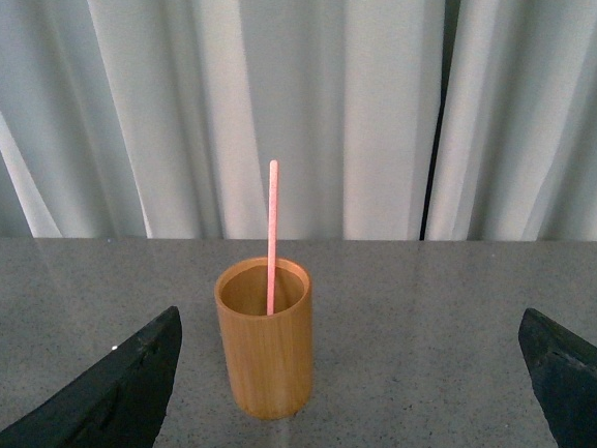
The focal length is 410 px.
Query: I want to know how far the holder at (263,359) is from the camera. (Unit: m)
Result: 0.334 metres.
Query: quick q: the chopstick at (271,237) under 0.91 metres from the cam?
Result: Yep.
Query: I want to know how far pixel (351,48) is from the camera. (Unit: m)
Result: 0.505 metres.
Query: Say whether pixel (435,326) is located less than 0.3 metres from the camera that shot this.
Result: Nope.
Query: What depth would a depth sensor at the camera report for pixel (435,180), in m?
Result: 0.609 metres.
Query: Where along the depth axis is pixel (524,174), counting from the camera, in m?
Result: 0.583 metres.
